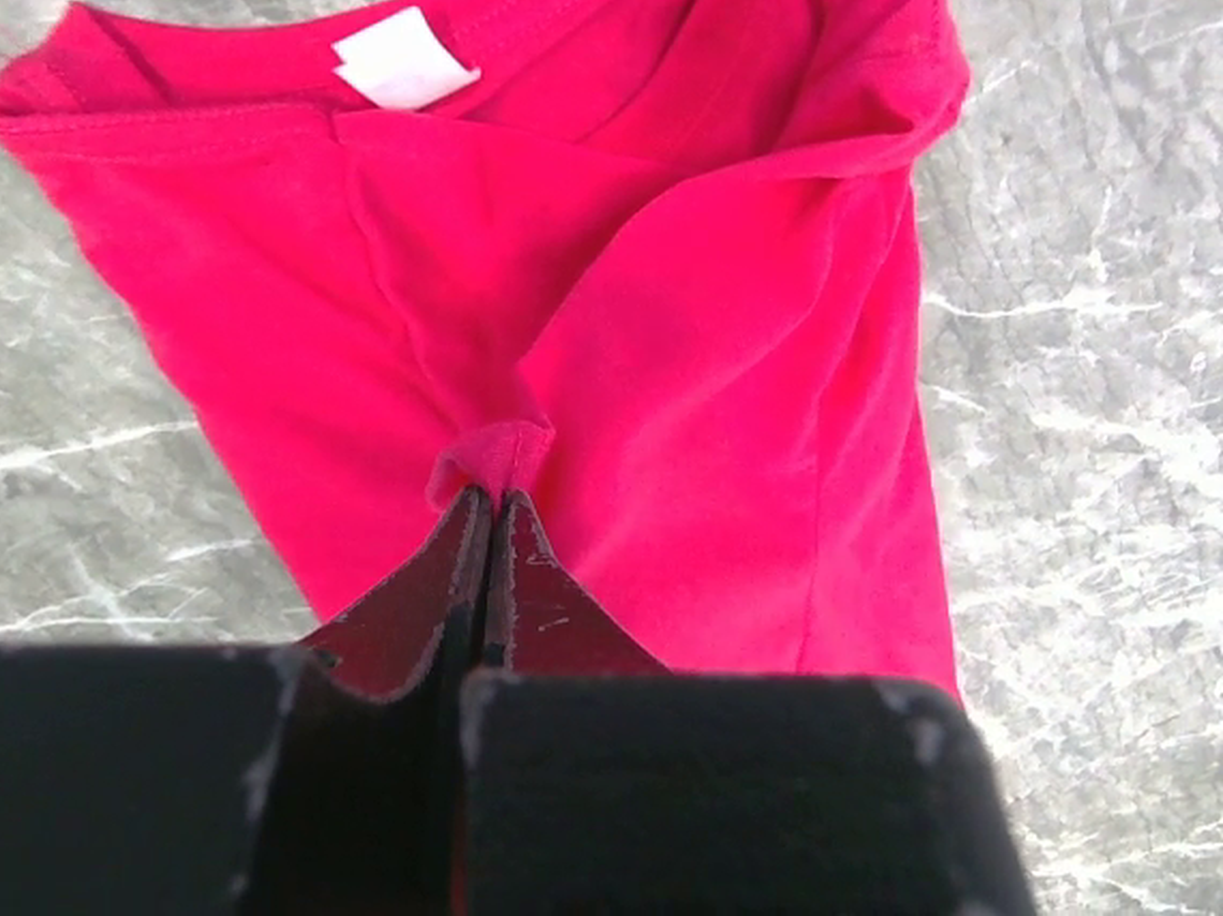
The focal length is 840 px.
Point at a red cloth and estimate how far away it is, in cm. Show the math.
Location: (610, 282)
Endpoints: (100, 270), (917, 288)
Apparent size = sqrt((917 - 100)^2 + (288 - 270)^2) = 817 px
Real size ≈ 24.1 cm
Depth = focal length * real size / apparent size = 840 * 24.1 / 817 = 24.8 cm
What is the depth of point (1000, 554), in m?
0.33
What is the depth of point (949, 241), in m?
0.28
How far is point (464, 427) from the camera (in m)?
0.26
